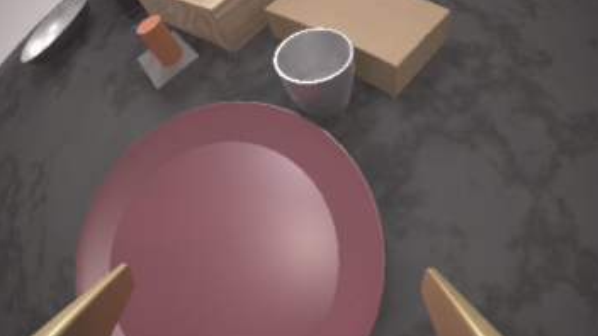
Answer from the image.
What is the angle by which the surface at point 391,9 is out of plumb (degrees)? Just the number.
90
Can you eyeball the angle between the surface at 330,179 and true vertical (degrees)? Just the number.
62
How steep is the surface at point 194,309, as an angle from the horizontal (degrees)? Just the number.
0
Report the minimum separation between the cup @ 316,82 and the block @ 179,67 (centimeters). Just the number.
10.8
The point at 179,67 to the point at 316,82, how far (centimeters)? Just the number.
17.0
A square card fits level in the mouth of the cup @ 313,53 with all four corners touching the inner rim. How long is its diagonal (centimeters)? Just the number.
5.7
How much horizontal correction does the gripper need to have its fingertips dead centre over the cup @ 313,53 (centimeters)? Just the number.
17.0
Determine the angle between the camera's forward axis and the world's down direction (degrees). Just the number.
29
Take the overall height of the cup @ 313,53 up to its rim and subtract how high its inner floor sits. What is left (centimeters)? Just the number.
4.6
